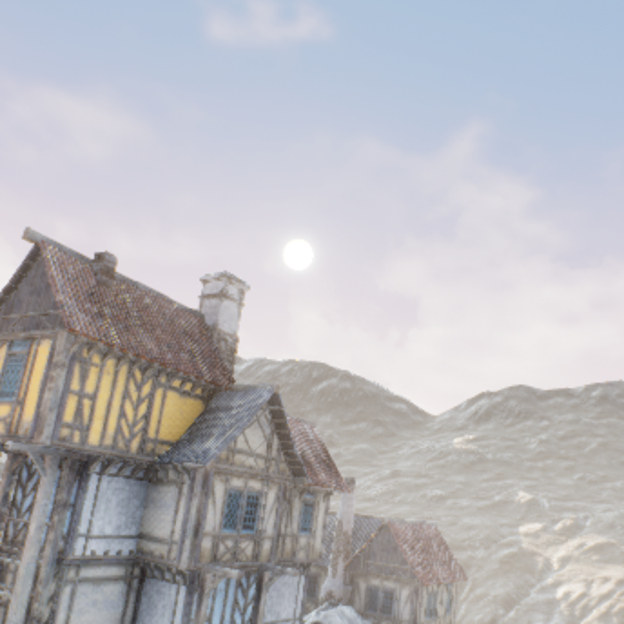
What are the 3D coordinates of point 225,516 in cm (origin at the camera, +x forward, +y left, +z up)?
(1802, 270, -660)

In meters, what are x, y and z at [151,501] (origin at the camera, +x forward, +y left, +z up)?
(18.32, 5.07, -6.18)

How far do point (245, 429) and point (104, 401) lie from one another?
4532 mm

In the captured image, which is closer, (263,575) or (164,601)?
(164,601)

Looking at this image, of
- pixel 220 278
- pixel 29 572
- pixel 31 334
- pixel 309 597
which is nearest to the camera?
pixel 29 572

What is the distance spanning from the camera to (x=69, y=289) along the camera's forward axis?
17.4 metres

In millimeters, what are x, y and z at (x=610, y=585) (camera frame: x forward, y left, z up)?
(55859, -31434, -29009)

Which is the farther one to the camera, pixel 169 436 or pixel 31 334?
pixel 169 436

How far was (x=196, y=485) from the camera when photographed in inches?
687

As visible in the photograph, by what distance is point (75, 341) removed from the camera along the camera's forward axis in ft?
53.2

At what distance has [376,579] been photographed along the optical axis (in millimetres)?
29530

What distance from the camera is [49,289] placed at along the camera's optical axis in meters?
17.6

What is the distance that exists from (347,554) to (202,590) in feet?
51.9

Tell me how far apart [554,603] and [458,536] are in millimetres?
18783

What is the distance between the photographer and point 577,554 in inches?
2553

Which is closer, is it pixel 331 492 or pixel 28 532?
pixel 28 532

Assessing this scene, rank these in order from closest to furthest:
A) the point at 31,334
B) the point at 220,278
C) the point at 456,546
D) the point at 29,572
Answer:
the point at 29,572 → the point at 31,334 → the point at 220,278 → the point at 456,546

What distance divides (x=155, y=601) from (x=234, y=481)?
14.3 feet

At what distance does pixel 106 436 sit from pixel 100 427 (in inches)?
12.9

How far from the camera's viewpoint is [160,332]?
19.8 m

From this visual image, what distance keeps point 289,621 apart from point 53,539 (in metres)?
10.8

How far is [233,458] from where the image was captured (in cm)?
1853

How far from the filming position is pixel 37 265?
60.1ft
